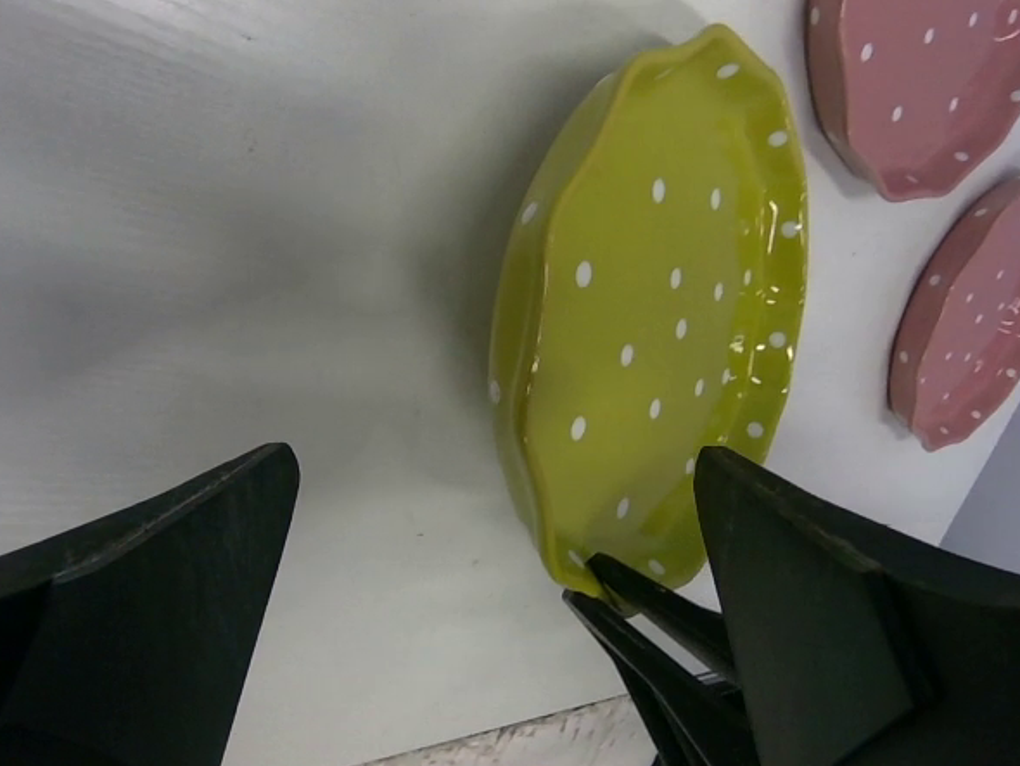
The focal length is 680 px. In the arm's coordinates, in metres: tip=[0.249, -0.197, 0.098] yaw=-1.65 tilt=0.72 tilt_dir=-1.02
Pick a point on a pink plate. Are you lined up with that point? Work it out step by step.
Pink plate: pixel (932, 49)
Spot straight below the gripper: (351, 335)
Gap right in the image ≈ 0.282 m
Gap up in the image ≈ 0.077 m
Image right, in the arm's axes = (cos(yaw), sin(yaw)) = (cos(-1.65), sin(-1.65)) = (-0.079, -0.997)
Image up, in the arm's axes = (-sin(yaw), cos(yaw)) = (0.997, -0.079)
Move = gap right × image right + gap up × image up = 0.282 × (-0.079, -0.997) + 0.077 × (0.997, -0.079) = (0.054, -0.287) m
New position = tip + move = (0.249, -0.197) + (0.054, -0.287) = (0.303, -0.484) m
Distance to move = √(0.054² + (-0.287)²) = 0.292 m
Lined up (within 0.02 m)? 0.292 ≥ 0.02, so no
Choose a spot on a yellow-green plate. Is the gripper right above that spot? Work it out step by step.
Yellow-green plate: pixel (652, 293)
Spot straight below the gripper: (351, 335)
Gap right in the image ≈ 0.094 m
Gap up in the image ≈ 0.003 m
Image right, in the arm's axes = (cos(yaw), sin(yaw)) = (cos(-1.65), sin(-1.65)) = (-0.079, -0.997)
Image up, in the arm's axes = (-sin(yaw), cos(yaw)) = (0.997, -0.079)
Move = gap right × image right + gap up × image up = 0.094 × (-0.079, -0.997) + 0.003 × (0.997, -0.079) = (-0.004, -0.094) m
New position = tip + move = (0.249, -0.197) + (-0.004, -0.094) = (0.245, -0.291) m
Distance to move = √((-0.004)² + (-0.094)²) = 0.094 m
Lined up (within 0.02 m)? 0.094 ≥ 0.02, so no
